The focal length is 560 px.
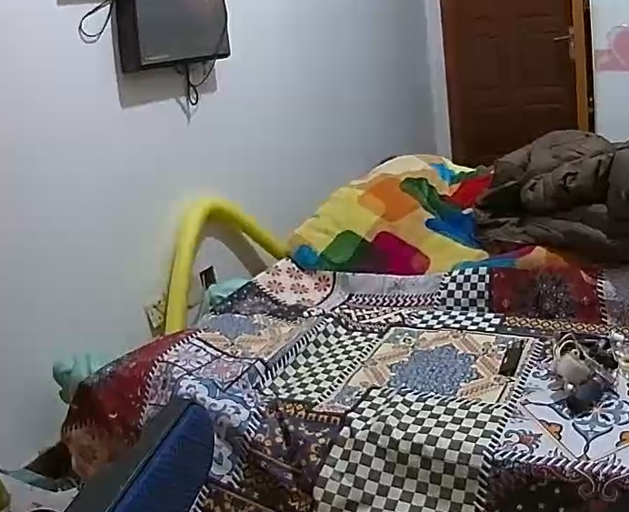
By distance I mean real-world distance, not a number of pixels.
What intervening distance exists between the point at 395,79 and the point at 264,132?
3.762 feet

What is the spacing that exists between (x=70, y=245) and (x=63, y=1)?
651 millimetres

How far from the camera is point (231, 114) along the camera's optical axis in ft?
6.279

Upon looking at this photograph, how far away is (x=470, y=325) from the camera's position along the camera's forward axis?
0.854 metres

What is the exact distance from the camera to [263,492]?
2.222ft

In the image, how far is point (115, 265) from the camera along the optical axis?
61.74 inches

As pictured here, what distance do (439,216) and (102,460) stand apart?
867 mm

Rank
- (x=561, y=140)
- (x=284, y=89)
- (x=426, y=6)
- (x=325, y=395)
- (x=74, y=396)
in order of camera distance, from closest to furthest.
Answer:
(x=325, y=395), (x=74, y=396), (x=561, y=140), (x=284, y=89), (x=426, y=6)

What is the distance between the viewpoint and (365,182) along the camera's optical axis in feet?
4.492

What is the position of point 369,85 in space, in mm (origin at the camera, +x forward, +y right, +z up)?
(2693, 253, 843)

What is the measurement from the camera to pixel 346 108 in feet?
8.310

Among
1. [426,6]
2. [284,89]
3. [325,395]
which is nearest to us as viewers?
[325,395]

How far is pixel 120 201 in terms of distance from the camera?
156.5cm

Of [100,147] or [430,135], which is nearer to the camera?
[100,147]

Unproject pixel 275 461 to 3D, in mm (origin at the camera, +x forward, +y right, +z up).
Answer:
(676, -57, -256)

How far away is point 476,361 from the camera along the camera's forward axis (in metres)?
0.752

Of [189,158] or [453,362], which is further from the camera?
[189,158]

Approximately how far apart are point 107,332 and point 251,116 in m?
0.925

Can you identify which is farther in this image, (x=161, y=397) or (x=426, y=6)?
(x=426, y=6)

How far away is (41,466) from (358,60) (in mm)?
2178

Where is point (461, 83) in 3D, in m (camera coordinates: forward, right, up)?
(3.205, 0.862, 1.054)

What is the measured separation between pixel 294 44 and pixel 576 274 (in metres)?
1.661

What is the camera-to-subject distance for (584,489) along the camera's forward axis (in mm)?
494
